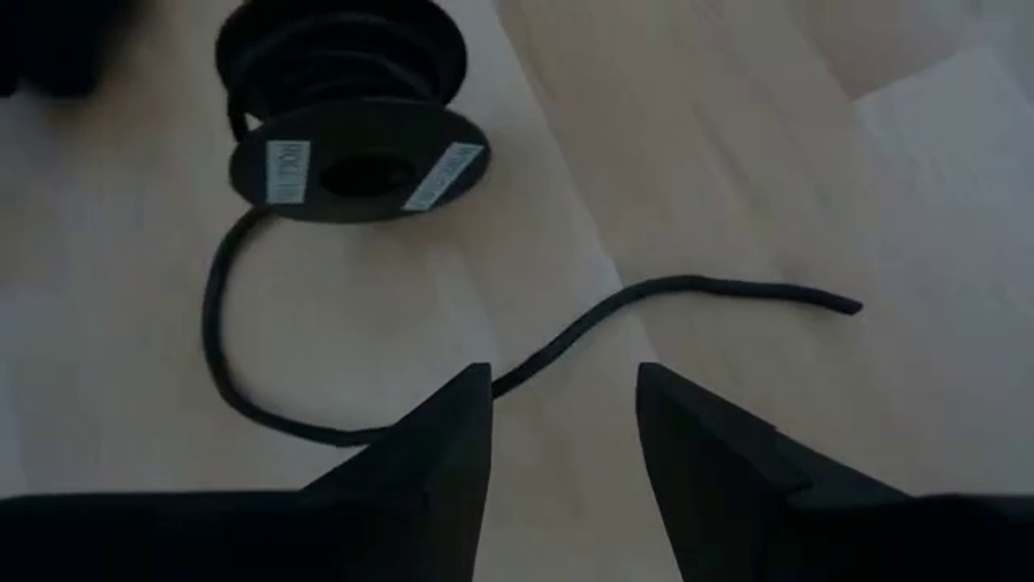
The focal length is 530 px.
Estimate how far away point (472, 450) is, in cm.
7.3
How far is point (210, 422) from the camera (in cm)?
16.2
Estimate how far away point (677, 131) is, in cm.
15.7
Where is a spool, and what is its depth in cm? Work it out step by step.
Pixel: (343, 70)
Endpoints: (228, 111), (449, 111)
Span in the image = 449 - 228 = 221 px
Real span ≈ 5.4 cm
Depth = focal length · real span / span in the image = 530 · 5.4 / 221 = 13.0 cm
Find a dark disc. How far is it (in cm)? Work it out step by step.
Pixel: (361, 160)
Endpoints: (231, 160), (488, 160)
Span in the image = 488 - 231 = 257 px
Real span ≈ 6.2 cm
Depth = focal length · real span / span in the image = 530 · 6.2 / 257 = 12.8 cm
